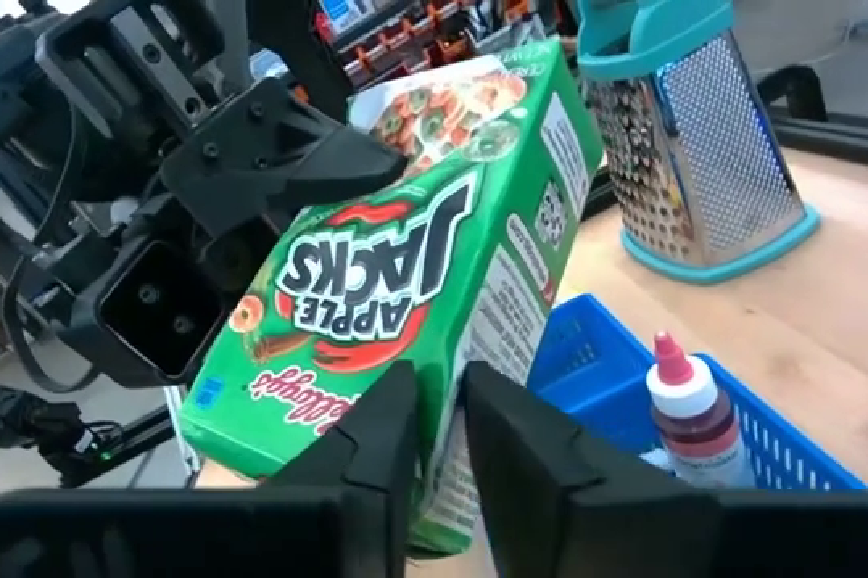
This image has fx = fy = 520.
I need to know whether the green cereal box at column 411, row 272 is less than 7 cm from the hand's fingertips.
Yes
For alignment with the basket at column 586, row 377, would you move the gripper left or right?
Relative to the end effector, the basket at column 586, row 377 falls on the right.
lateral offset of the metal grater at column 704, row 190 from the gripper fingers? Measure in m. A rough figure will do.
In the left-right direction, the metal grater at column 704, row 190 is displaced from the claw by 0.23 m right.
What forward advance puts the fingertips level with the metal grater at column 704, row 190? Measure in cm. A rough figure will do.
Measured along the approach axis, the fingertips are short of the metal grater at column 704, row 190 by 30 cm.
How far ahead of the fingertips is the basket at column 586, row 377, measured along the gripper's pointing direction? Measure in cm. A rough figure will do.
Looking down the gripper's axis, the fingertips are behind the basket at column 586, row 377 by 26 cm.
